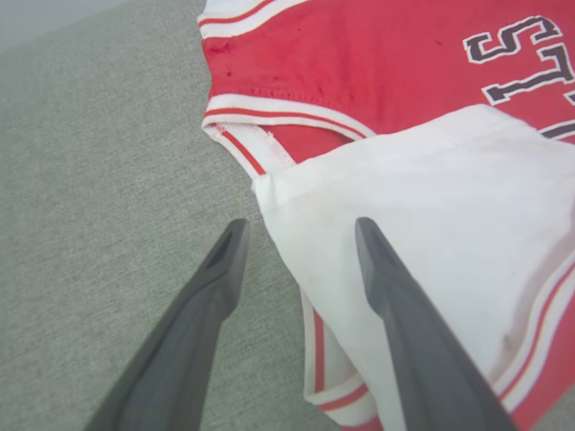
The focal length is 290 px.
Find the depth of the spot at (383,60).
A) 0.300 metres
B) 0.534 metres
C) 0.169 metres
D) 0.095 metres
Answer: C
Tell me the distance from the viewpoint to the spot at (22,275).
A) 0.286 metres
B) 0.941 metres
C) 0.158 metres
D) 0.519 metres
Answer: C
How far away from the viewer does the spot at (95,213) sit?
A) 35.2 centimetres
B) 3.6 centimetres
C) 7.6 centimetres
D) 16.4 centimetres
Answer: D
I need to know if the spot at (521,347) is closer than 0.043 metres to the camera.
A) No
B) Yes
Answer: A
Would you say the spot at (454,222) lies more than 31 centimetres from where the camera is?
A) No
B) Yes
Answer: A
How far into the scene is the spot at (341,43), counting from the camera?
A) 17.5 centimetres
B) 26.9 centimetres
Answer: A
